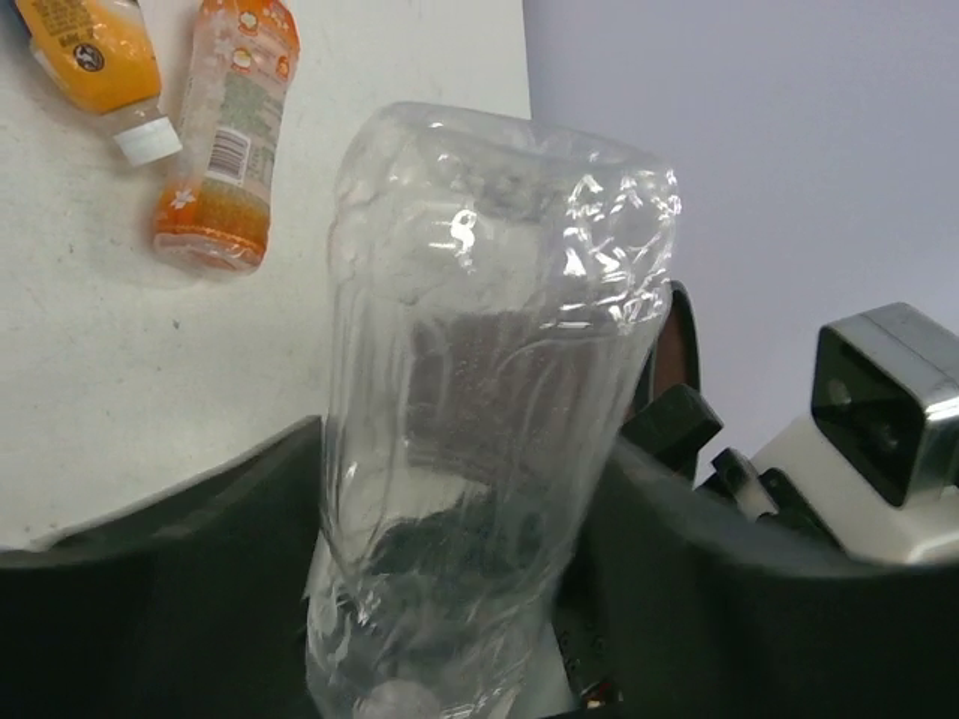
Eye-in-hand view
Operator: To tap the white cap at pixel <147, 143> on the edge nearest to the gripper, which edge should the gripper aim for, right or left as seen by the camera?
A) left B) right
Robot: B
Operator: Pulling the white cap at pixel <147, 143> toward the side edge of the photo it's farthest from: left or right?
A) right B) left
Robot: A
Operator: After a horizontal flip of this photo, the gripper would be on which side of the small orange bottle at pixel <212, 223>: left or right?
A) left B) right
Robot: A
Operator: If the left half of the photo were blacked out, could you still see the small orange bottle at pixel <212, 223>?
A) no B) yes
Robot: A
